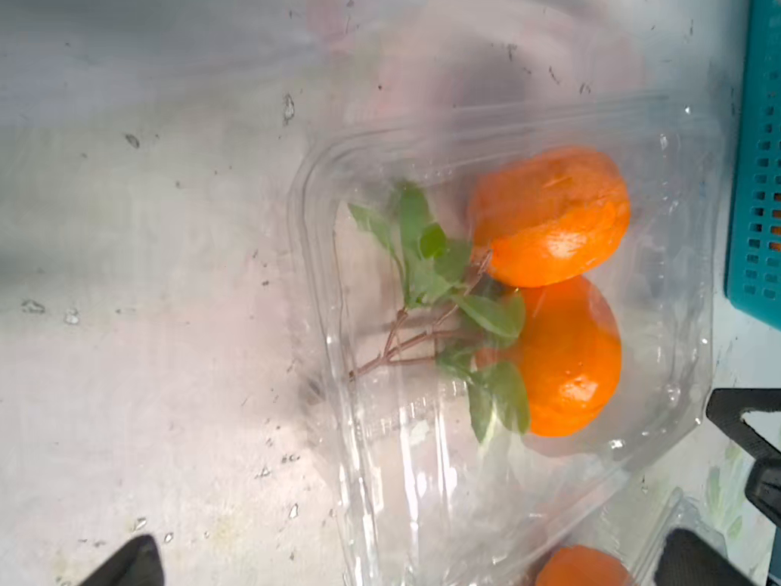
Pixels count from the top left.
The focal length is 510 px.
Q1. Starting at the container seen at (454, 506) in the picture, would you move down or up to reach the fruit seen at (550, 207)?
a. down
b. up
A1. b.

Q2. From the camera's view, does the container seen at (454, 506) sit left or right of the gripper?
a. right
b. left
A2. a.

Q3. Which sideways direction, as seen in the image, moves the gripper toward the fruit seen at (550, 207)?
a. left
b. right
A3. b.

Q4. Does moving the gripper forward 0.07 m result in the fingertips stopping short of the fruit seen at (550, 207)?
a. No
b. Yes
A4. b.

